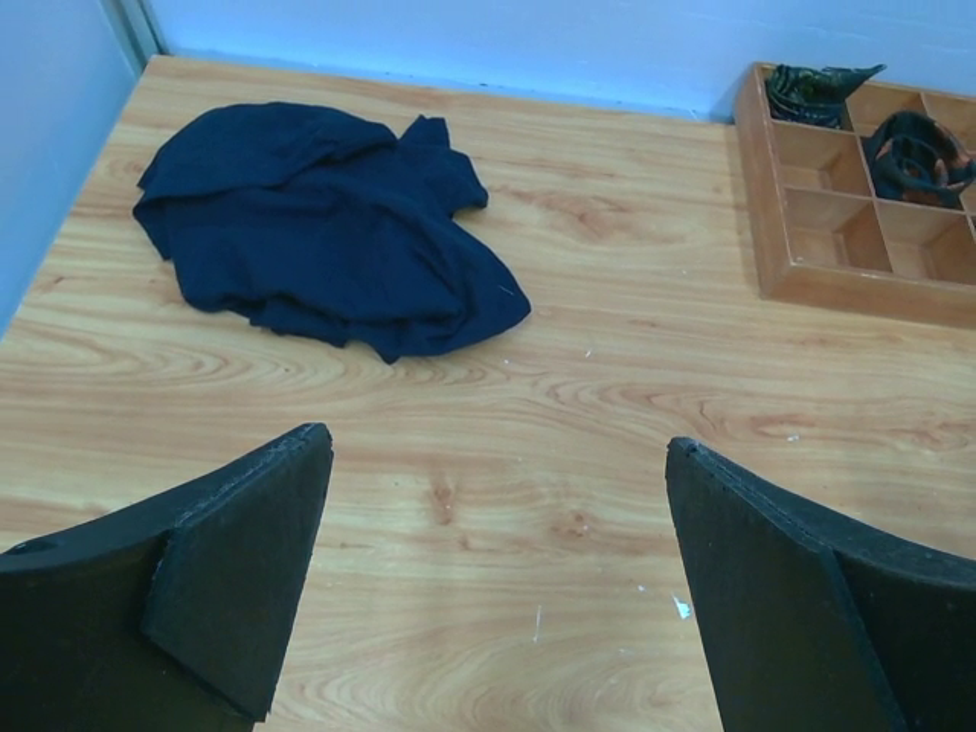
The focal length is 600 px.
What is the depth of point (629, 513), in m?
0.404
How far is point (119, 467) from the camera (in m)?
0.384
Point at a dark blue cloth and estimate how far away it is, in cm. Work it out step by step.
Position in the image: (299, 220)
Edge pixels: (134, 211), (486, 247)
Size in the image = √((486 − 134)² + (247 − 211)²) = 354 px
Real size ≈ 26.8 cm
Distance from the camera = focal length × real size ÷ size in the image = 600 × 26.8 ÷ 354 = 45.4 cm
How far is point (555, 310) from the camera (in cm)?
47.8
